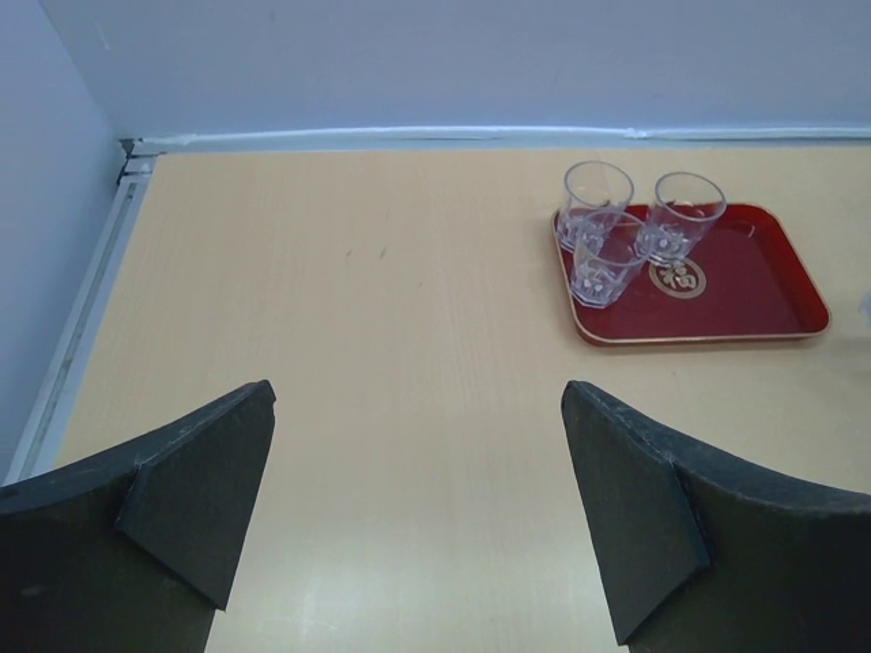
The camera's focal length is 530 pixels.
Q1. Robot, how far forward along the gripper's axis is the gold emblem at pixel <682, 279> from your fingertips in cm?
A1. 28.3 centimeters

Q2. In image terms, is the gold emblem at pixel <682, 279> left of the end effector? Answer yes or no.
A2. no

